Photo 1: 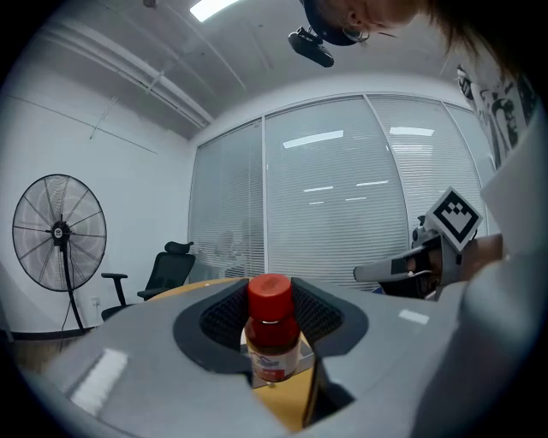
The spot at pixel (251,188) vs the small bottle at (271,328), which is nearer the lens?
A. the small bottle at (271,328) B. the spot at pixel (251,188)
A.
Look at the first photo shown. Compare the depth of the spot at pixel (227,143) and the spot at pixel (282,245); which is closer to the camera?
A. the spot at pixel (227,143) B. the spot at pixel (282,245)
B.
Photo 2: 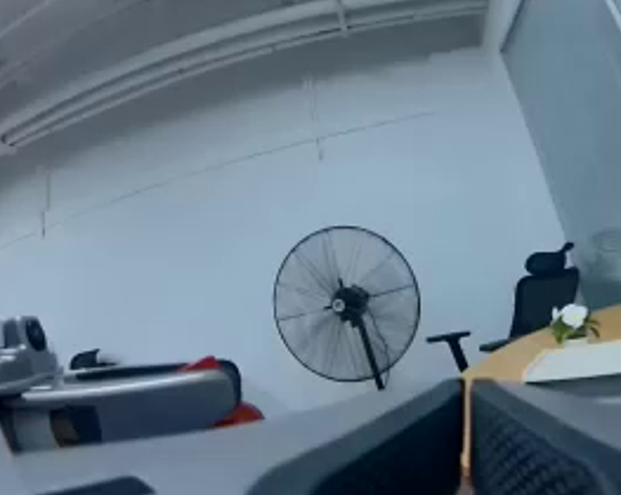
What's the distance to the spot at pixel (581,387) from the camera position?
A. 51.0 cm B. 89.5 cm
A.
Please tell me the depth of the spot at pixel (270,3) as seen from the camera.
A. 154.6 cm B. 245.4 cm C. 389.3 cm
B.
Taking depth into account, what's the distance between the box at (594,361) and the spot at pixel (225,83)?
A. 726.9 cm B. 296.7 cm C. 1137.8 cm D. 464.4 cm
B.
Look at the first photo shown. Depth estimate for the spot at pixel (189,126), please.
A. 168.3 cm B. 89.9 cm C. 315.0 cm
A.
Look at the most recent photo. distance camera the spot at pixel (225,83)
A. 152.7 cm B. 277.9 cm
B.
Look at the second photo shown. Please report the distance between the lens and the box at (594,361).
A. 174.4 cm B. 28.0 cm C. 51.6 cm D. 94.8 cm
C.
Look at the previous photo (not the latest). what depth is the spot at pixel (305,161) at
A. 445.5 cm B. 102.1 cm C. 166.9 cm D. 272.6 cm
B.
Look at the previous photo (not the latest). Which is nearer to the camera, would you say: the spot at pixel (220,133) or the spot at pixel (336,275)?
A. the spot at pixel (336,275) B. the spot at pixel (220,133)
A.
